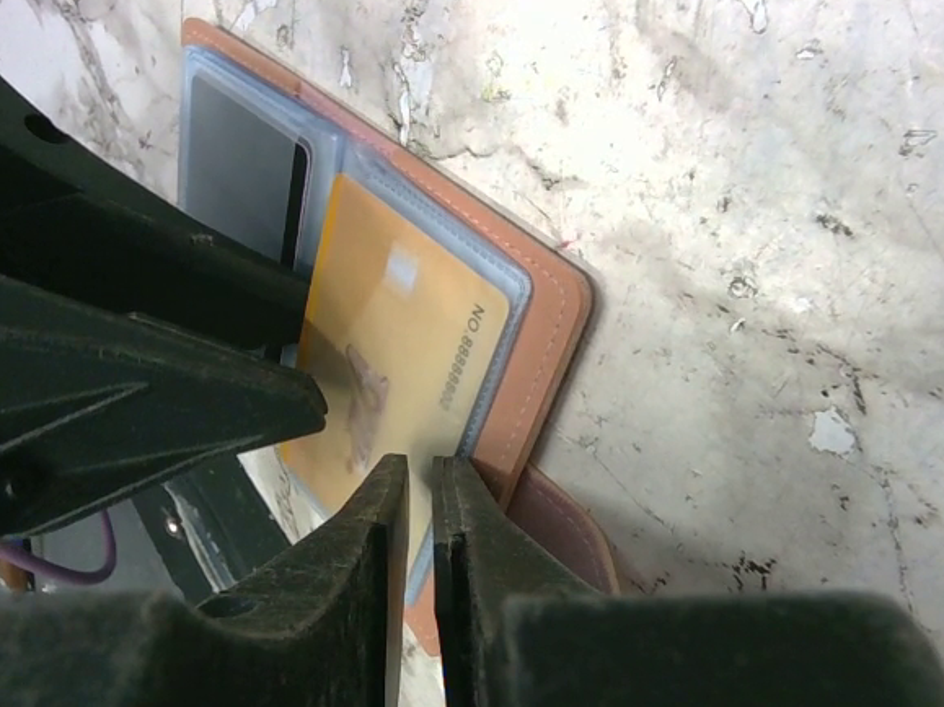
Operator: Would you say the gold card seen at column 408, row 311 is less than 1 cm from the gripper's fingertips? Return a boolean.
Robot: False
